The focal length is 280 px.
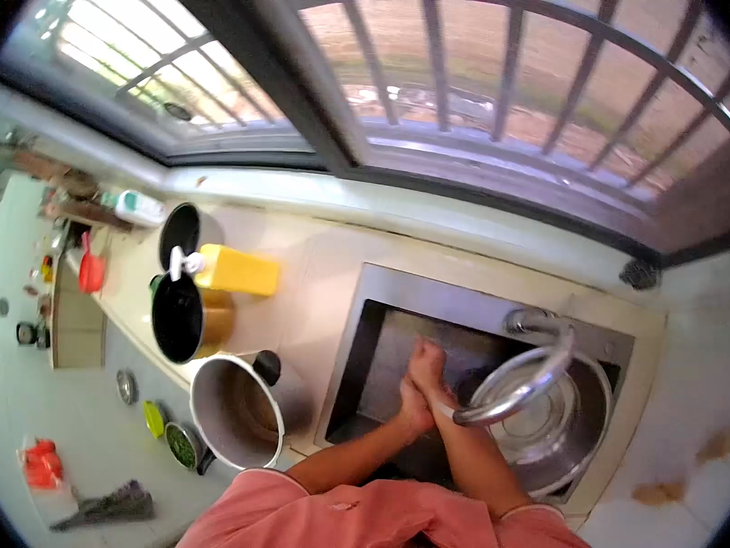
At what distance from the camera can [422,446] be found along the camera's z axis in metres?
0.525

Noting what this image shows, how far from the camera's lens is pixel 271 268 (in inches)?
23.04

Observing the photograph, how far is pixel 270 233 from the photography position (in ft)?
2.202

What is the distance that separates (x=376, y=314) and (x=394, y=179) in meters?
0.396

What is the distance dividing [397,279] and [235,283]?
12.93 inches

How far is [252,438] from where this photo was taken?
0.543 metres

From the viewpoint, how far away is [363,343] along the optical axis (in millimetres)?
769

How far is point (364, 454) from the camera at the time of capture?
396 mm

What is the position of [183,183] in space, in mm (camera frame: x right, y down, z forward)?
(-597, -299, 749)

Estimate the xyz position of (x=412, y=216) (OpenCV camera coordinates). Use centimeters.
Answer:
(8.6, -10.6, 50.4)

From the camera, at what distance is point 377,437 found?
432 mm

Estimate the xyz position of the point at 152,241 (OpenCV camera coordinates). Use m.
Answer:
(-0.808, -0.127, 0.837)

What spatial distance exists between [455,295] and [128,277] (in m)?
1.233

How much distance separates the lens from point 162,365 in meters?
0.708

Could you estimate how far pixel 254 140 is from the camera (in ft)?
2.245
